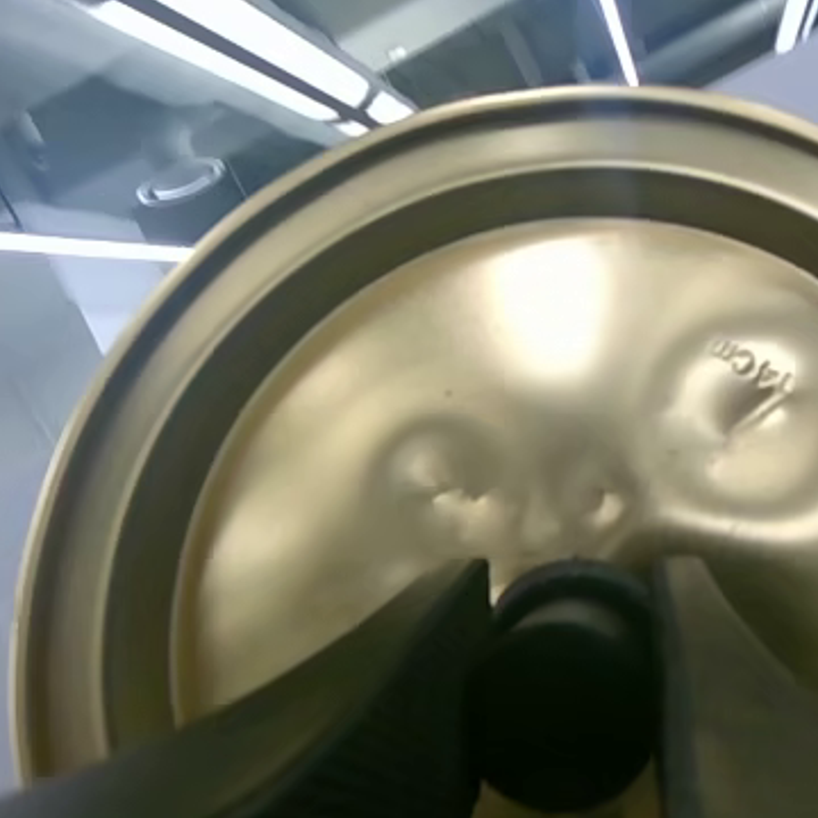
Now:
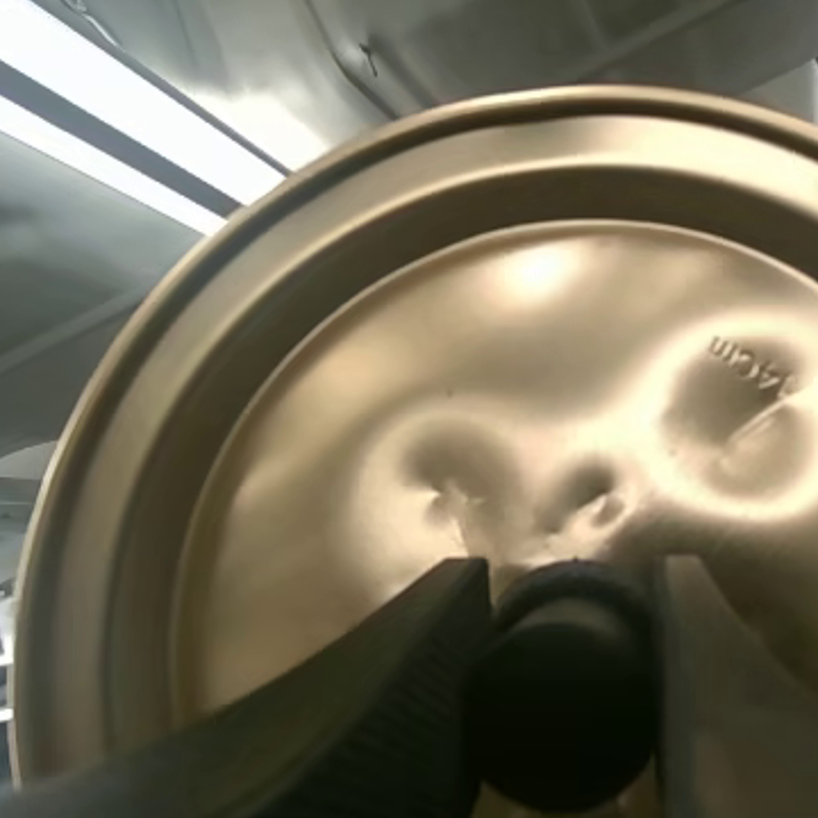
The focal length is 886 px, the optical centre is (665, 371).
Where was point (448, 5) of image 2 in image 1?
out of view
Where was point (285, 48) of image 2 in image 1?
out of view
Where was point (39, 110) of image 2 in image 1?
out of view
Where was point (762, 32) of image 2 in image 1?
out of view
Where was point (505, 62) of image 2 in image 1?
out of view
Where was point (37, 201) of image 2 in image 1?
out of view
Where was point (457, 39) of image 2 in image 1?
out of view
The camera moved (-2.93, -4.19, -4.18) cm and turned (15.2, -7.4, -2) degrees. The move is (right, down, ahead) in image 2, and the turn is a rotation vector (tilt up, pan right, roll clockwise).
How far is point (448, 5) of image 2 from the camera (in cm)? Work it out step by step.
In image 1: out of view, so can't triangulate
Depth by eye ≈ 181.1 cm
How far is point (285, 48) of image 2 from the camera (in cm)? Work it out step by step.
In image 1: out of view, so can't triangulate
Depth by eye ≈ 180.6 cm
